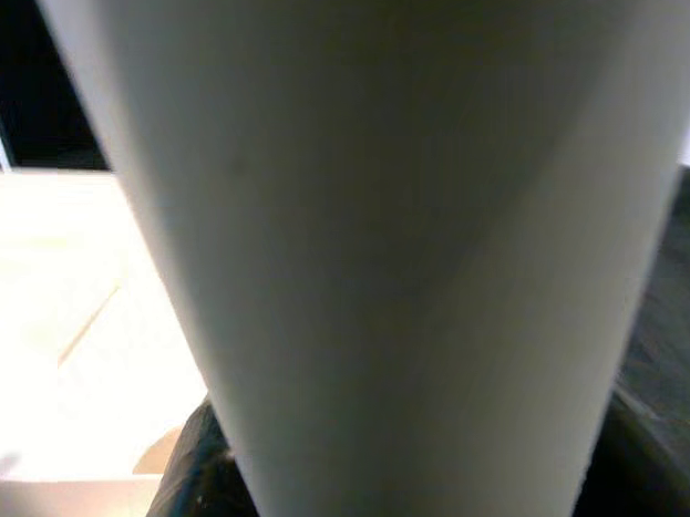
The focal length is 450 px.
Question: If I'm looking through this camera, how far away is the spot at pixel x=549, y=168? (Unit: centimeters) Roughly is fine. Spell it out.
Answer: Five centimetres.

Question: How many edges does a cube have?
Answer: Twelve edges

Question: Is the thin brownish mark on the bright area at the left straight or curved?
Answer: The thin mark is roughly a straight, slanted line.

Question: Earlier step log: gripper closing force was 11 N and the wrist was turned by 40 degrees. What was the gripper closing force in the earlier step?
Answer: The gripper closing force was 11 N.

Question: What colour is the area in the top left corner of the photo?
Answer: The top left corner is black.

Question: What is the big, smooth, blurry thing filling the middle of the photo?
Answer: It can't be identified for certain, but it is a pale, smooth object that gets narrower towards the bottom.

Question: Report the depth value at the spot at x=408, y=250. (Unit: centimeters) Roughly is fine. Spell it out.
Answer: Five centimetres.

